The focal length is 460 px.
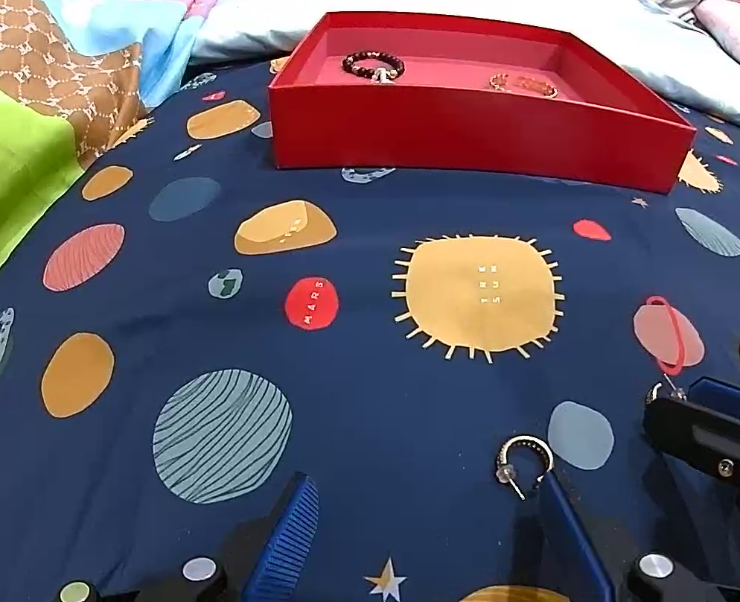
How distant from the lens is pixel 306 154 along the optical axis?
23.7 centimetres

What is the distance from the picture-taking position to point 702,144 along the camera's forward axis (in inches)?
12.59

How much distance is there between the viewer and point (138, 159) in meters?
0.272

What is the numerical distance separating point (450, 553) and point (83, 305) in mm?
177

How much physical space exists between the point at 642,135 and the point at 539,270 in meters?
0.117

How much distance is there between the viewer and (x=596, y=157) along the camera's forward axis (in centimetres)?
22.7

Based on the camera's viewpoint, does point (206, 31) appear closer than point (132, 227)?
No

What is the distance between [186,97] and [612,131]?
33.7cm

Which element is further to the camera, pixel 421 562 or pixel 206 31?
pixel 206 31

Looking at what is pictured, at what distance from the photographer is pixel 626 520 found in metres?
0.110

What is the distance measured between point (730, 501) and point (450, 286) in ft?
0.441

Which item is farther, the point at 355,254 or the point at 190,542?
the point at 355,254

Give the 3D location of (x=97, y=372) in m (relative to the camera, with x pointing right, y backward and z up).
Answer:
(-0.104, -0.150, -0.023)

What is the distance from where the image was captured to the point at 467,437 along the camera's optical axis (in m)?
0.132

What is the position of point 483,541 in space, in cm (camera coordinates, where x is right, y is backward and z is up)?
(3.0, -10.9, -6.5)

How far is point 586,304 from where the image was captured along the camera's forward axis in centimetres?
17.3

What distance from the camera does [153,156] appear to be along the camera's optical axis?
274 millimetres
